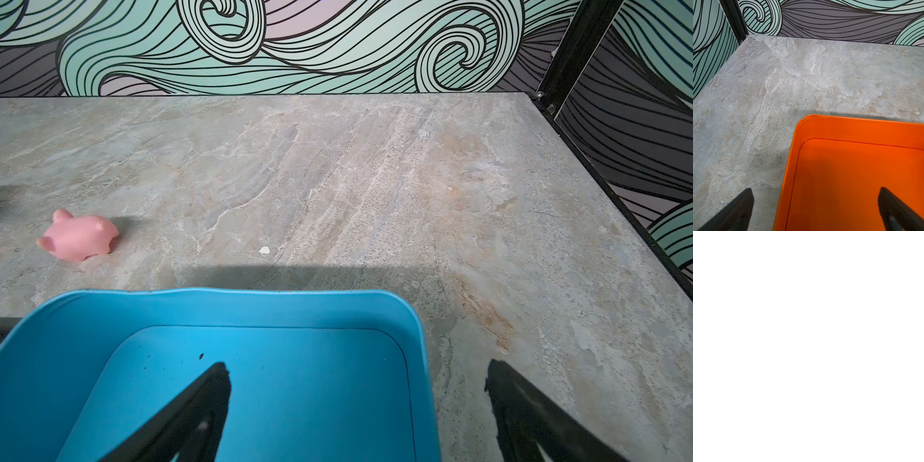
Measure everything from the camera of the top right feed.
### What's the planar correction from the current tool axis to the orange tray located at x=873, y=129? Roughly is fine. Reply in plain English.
Go 7 cm right and 1 cm up.

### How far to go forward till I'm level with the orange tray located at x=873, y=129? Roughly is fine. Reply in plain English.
Approx. 7 cm.

